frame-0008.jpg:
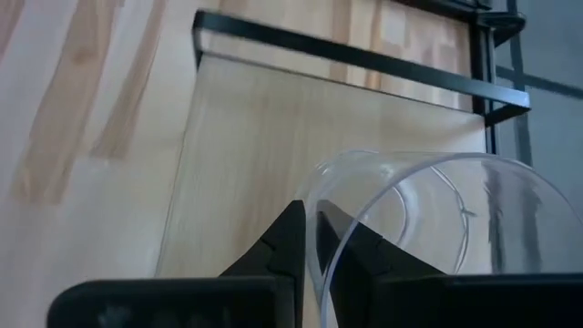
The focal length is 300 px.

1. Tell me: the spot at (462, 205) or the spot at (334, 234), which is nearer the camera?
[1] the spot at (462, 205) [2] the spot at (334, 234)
[2] the spot at (334, 234)
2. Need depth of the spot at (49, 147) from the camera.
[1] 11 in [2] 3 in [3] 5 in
[1] 11 in
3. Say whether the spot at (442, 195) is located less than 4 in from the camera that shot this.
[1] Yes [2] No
[2] No
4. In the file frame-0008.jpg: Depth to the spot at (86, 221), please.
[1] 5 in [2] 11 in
[2] 11 in
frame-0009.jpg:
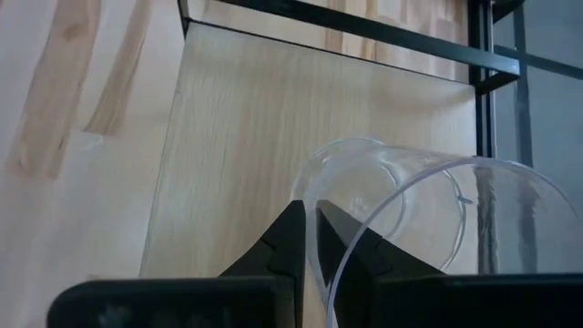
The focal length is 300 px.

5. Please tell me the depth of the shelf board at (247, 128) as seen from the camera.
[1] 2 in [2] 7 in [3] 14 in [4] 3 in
[2] 7 in
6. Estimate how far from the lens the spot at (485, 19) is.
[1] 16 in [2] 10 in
[1] 16 in
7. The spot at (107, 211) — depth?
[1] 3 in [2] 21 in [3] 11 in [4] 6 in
[3] 11 in
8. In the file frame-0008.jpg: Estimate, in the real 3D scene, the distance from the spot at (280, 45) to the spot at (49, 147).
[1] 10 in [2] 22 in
[1] 10 in
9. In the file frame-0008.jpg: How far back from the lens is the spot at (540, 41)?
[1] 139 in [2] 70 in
[2] 70 in
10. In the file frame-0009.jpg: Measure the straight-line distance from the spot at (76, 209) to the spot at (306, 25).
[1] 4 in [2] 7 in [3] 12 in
[3] 12 in
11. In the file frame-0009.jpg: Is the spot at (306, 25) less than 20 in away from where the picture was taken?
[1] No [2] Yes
[2] Yes
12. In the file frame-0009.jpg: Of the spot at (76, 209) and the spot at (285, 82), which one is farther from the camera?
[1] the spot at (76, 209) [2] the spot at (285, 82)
[1] the spot at (76, 209)
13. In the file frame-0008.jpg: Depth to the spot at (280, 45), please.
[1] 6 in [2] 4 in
[1] 6 in
